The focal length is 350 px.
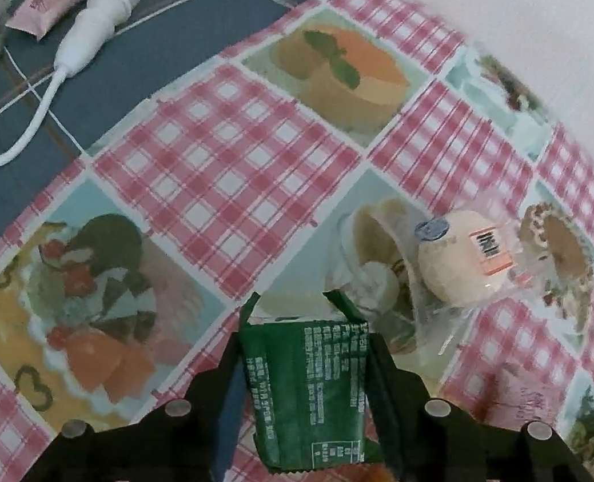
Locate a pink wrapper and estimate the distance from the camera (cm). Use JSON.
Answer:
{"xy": [54, 1], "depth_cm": 19.4}

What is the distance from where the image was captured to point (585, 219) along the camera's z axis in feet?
0.848

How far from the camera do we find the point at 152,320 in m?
0.162

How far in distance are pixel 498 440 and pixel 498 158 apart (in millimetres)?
256

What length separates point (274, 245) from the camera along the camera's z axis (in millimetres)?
190

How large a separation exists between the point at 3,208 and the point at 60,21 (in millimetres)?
189

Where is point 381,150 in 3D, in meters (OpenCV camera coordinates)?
(0.057, -0.062, 0.230)

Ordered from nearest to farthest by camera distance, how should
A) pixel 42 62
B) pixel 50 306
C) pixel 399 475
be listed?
pixel 399 475, pixel 50 306, pixel 42 62

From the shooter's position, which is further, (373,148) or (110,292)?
(373,148)

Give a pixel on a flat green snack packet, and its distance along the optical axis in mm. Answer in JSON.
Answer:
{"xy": [311, 398], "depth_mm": 104}

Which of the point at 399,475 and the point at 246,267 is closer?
the point at 399,475

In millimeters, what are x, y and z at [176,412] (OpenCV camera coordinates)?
(-28, 40, 72)

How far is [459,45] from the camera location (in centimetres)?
27.0

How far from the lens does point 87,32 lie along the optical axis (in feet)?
0.624

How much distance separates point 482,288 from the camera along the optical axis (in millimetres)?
167

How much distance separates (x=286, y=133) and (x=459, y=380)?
0.620ft

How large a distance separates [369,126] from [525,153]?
157mm

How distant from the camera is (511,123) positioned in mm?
265

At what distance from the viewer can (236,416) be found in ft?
0.277
